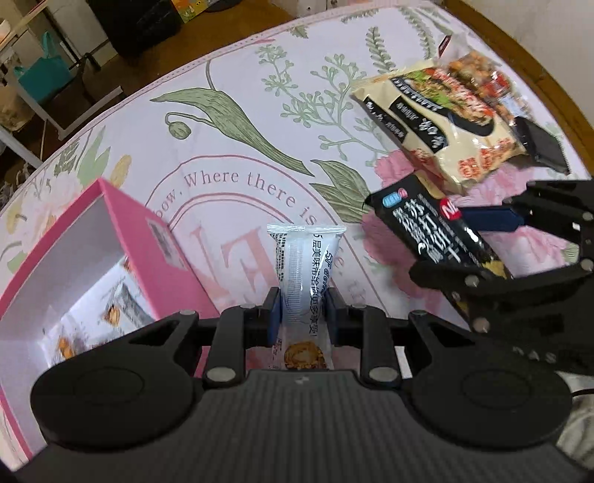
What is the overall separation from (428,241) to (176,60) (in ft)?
4.338

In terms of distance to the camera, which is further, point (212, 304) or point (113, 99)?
point (113, 99)

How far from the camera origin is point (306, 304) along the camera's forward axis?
5.68 inches

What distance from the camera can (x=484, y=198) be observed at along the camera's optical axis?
25.5cm

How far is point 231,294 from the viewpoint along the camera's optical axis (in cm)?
24.6

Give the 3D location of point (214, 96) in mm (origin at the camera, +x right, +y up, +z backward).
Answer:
(-111, 174, -319)

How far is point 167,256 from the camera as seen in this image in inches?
8.12

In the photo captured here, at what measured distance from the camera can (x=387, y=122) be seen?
0.272 m

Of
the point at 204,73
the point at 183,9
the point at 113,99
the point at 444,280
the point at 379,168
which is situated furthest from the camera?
the point at 183,9

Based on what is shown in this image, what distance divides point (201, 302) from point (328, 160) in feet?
0.595

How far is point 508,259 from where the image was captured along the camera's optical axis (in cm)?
23.2

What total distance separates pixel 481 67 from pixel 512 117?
88 millimetres

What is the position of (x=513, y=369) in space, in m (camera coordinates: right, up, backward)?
(0.057, -0.037, -0.050)

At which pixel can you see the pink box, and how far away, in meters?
(123, 238), 0.148 meters

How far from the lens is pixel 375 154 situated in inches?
10.80

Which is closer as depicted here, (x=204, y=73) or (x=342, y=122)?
(x=342, y=122)

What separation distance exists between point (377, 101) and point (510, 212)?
190 millimetres

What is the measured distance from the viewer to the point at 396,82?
26.4cm
